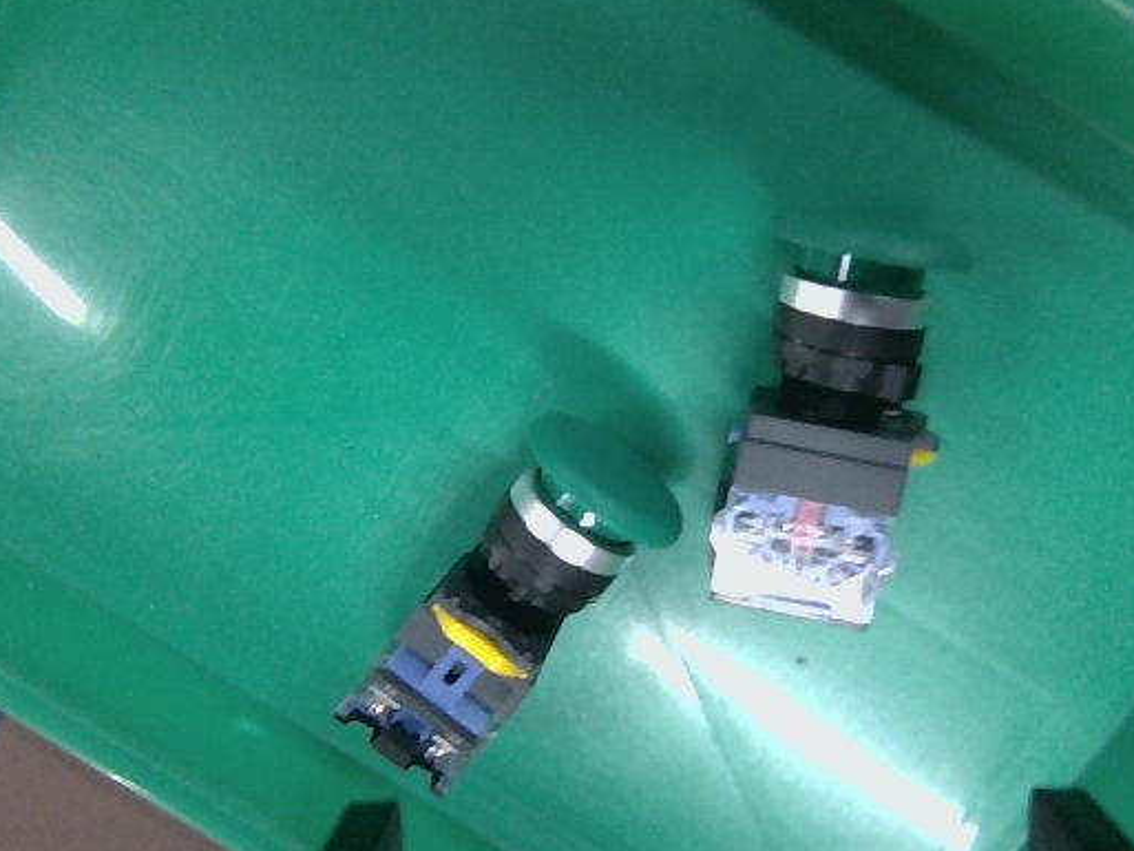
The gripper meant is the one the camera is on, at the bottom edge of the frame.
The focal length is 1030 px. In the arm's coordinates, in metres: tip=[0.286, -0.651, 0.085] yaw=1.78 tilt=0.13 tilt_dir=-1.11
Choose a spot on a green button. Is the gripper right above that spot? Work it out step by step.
Green button: pixel (600, 480)
Spot straight below the gripper: (726, 647)
Error right in the image ≈ -0.023 m
Error up in the image ≈ 0.045 m
Image right, in the arm's axes = (cos(yaw), sin(yaw)) = (cos(1.78), sin(1.78)) = (-0.208, 0.978)
Image up, in the arm's axes = (-sin(yaw), cos(yaw)) = (-0.978, -0.208)
Move = error right × image right + error up × image up = -0.023 × (-0.208, 0.978) + 0.045 × (-0.978, -0.208) = (-0.039, -0.032) m
New position = tip + move = (0.286, -0.651) + (-0.039, -0.032) = (0.247, -0.683) m
Length of the move = √((-0.039)² + (-0.032)²) = 0.050 m
Lined up (within 0.02 m)? 0.050 ≥ 0.02, so no
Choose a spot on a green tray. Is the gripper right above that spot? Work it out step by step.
Green tray: pixel (359, 195)
Spot straight below the gripper: (726, 647)
Error right in the image ≈ -0.078 m
Error up in the image ≈ 0.104 m
Image right, in the arm's axes = (cos(yaw), sin(yaw)) = (cos(1.78), sin(1.78)) = (-0.208, 0.978)
Image up, in the arm's axes = (-sin(yaw), cos(yaw)) = (-0.978, -0.208)
Move = error right × image right + error up × image up = -0.078 × (-0.208, 0.978) + 0.104 × (-0.978, -0.208) = (-0.085, -0.098) m
New position = tip + move = (0.286, -0.651) + (-0.085, -0.098) = (0.201, -0.749) m
Length of the move = √((-0.085)² + (-0.098)²) = 0.130 m
Lined up (within 0.02 m)? 0.130 ≥ 0.02, so no
